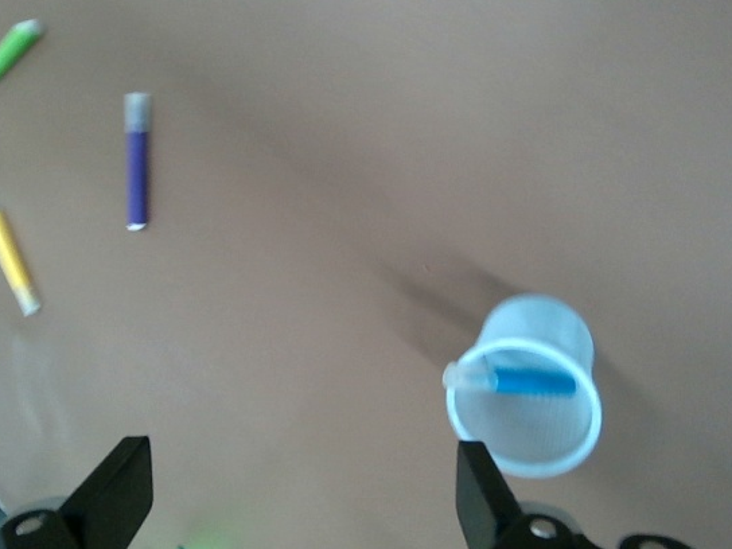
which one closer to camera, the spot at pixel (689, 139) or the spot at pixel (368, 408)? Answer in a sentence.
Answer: Looking at the spot at pixel (689, 139) and the spot at pixel (368, 408), the camera sits closer to the spot at pixel (689, 139).
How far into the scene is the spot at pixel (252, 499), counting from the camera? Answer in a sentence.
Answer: The spot at pixel (252, 499) sits 22.4 in from the camera.
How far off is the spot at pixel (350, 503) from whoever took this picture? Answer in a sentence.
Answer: The camera's distance to the spot at pixel (350, 503) comes out to 20.3 in.
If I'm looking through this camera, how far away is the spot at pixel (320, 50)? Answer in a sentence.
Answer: The distance from the camera to the spot at pixel (320, 50) is 15.7 in.
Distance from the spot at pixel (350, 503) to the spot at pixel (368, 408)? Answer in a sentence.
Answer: distance from the spot at pixel (368, 408) to the spot at pixel (350, 503) is roughly 4.5 in
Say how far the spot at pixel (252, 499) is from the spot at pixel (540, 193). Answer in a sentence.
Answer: In the real scene, the spot at pixel (252, 499) and the spot at pixel (540, 193) are separated by 17.3 in, point to point.
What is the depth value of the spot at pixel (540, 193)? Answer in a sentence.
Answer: The distance from the camera to the spot at pixel (540, 193) is 14.5 in.
